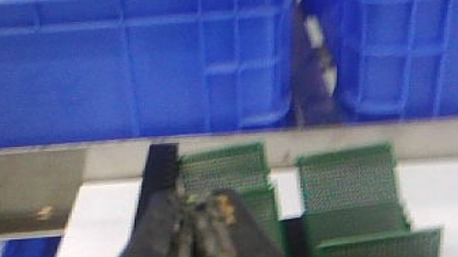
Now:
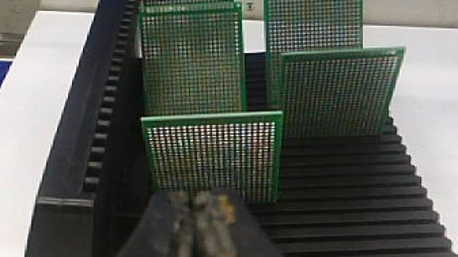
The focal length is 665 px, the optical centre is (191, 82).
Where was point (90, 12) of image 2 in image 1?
[131, 183]
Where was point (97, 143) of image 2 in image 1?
out of view
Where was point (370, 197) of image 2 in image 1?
out of view
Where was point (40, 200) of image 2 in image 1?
out of view
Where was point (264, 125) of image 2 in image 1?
out of view
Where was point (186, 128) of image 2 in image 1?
out of view
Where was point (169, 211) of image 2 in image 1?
on the gripper
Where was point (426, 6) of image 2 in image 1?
out of view
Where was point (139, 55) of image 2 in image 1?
hidden
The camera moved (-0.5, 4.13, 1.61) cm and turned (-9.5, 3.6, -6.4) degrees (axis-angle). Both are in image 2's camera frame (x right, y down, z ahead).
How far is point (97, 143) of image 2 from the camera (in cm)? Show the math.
In image 1: out of view, so can't triangulate
Estimated depth: about 25.6 cm
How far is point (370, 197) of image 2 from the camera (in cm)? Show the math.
In image 1: out of view, so can't triangulate
Estimated depth: about 33.6 cm
